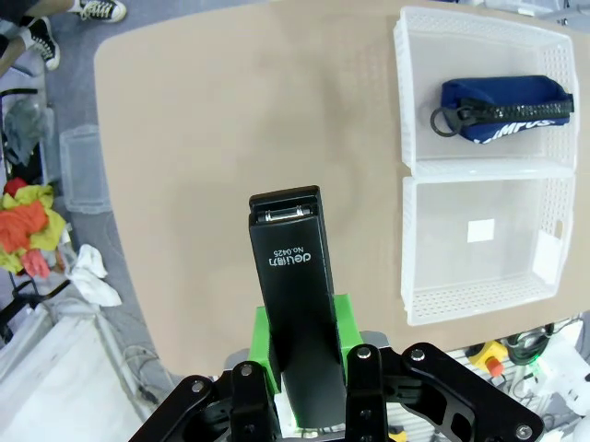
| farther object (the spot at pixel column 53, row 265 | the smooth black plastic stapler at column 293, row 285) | spot at pixel column 53, row 265 |
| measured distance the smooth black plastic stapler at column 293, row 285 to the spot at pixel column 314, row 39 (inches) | 15.1 |
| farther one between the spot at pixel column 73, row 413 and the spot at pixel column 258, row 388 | spot at pixel column 73, row 413 |
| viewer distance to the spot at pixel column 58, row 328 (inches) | 53.6 |
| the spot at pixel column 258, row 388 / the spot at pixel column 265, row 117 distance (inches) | 14.9 |
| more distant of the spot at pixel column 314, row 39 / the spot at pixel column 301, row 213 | spot at pixel column 314, row 39 |
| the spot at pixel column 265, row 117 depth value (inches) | 16.5 |
